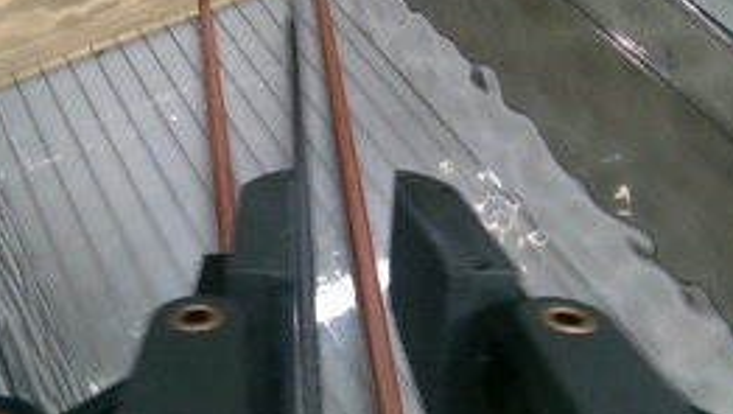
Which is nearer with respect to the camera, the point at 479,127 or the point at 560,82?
the point at 560,82

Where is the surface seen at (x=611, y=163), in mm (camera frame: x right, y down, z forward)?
(66, -12, 176)

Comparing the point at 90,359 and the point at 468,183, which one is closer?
the point at 90,359

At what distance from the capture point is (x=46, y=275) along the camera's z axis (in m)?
0.179

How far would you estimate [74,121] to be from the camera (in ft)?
0.680

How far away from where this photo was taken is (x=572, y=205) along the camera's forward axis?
0.640 feet

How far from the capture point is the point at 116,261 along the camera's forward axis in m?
0.184

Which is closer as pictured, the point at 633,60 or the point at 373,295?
the point at 633,60

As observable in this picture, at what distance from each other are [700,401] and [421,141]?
114 mm

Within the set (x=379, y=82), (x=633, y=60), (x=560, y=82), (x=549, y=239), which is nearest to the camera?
(x=633, y=60)

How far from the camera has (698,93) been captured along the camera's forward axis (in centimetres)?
17.1

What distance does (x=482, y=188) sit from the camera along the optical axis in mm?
216

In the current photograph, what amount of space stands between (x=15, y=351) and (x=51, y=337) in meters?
0.067

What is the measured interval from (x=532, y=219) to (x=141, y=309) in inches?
5.14

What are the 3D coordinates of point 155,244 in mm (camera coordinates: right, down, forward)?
(-68, 12, 189)

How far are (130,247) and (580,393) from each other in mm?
157

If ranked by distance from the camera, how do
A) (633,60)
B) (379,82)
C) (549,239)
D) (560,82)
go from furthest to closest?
(379,82), (549,239), (560,82), (633,60)

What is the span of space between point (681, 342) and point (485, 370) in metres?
0.125

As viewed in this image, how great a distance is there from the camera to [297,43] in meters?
0.240

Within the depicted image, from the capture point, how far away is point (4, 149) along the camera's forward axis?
0.650 ft

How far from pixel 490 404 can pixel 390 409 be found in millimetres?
92

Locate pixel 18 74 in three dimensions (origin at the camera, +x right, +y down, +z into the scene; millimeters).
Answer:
(-132, -50, 213)

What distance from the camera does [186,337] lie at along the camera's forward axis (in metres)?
0.067
